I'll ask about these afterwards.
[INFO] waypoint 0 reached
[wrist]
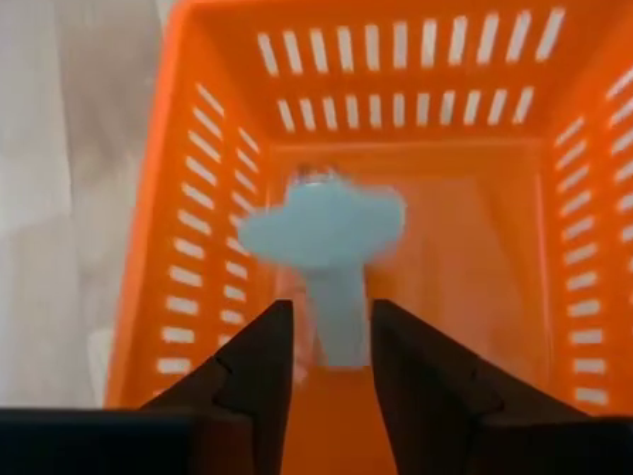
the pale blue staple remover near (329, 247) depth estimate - 9.8 cm
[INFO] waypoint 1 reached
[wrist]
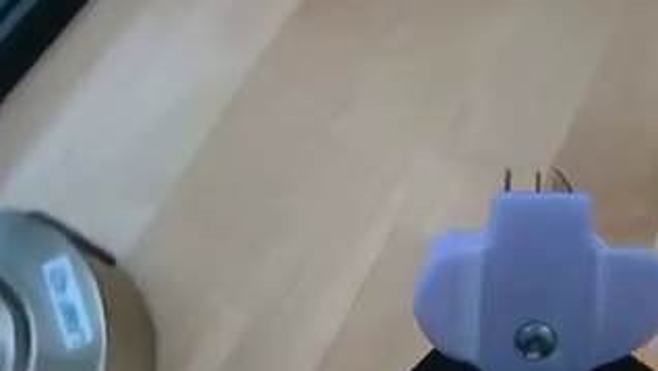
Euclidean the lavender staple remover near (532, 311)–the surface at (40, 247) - 20.9 cm
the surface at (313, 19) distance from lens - 32.3 cm
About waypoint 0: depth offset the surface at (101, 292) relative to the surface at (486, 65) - 3.1 cm
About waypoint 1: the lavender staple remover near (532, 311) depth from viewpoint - 8.0 cm
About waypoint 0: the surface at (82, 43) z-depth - 18.9 cm
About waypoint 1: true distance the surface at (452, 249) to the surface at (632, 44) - 23.9 cm
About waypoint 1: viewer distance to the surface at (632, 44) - 27.9 cm
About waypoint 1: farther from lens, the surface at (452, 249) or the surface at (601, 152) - the surface at (601, 152)
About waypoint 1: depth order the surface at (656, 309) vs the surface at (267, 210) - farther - the surface at (267, 210)
